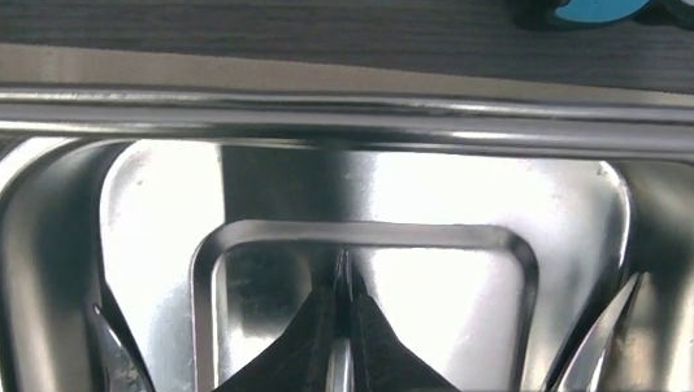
Could you estimate how far the spot at (436, 291) is from the camera?
Approximately 6.0 in.
Give me the range from the camera to the spot at (502, 279).
Approximately 6.1 in.
what depth is the spot at (399, 299) at
Approximately 6.0 in.
